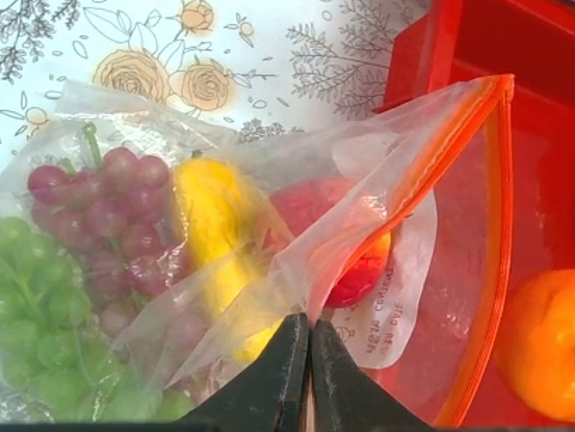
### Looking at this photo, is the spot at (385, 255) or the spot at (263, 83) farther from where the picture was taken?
The spot at (263, 83)

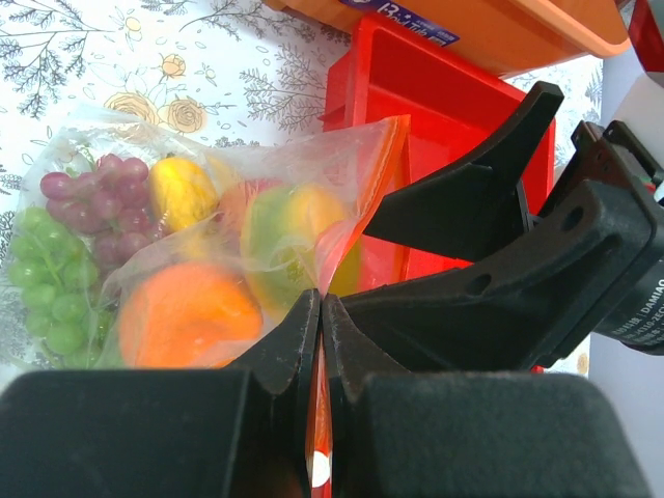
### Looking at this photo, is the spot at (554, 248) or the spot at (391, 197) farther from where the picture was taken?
The spot at (391, 197)

